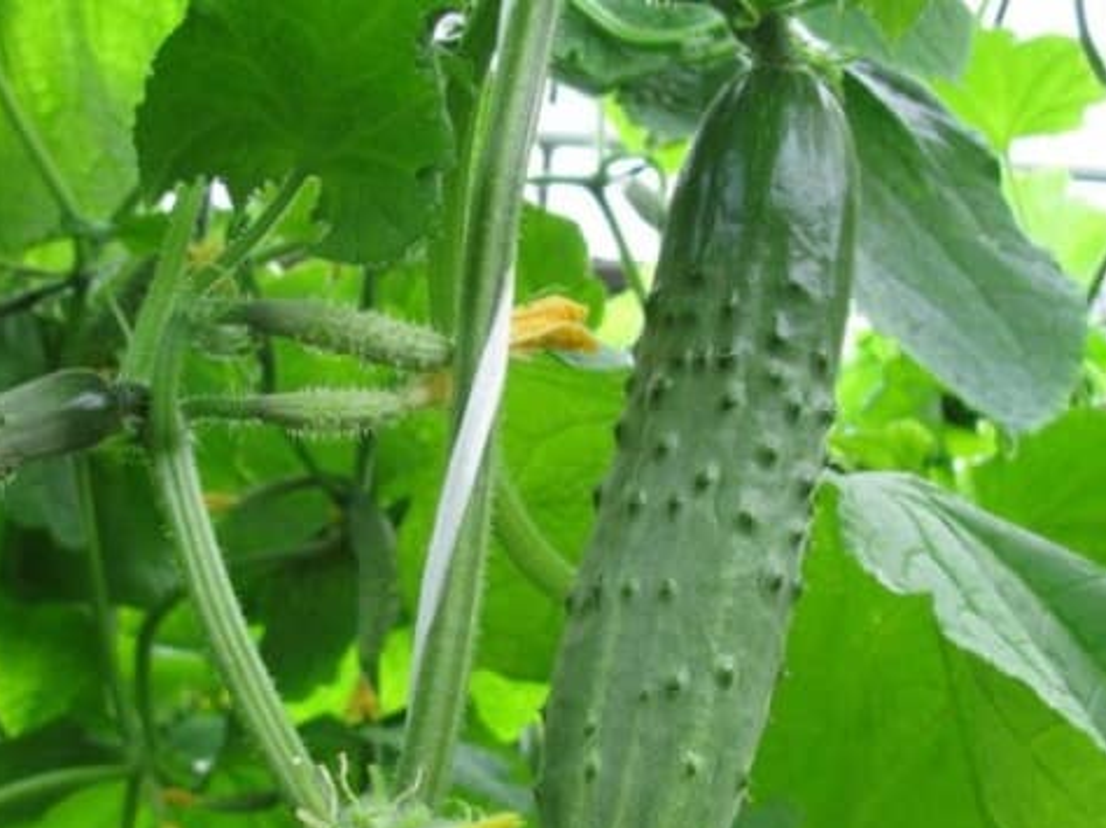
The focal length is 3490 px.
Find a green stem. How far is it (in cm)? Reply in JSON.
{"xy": [208, 546], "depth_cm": 44.3}
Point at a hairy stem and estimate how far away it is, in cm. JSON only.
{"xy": [528, 539], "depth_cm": 50.0}
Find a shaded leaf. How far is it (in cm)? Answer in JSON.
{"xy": [957, 257], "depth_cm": 61.3}
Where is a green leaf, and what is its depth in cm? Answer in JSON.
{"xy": [929, 759], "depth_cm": 55.1}
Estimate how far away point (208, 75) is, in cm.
45.6
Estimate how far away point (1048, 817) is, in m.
0.500
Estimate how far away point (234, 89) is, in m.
0.458
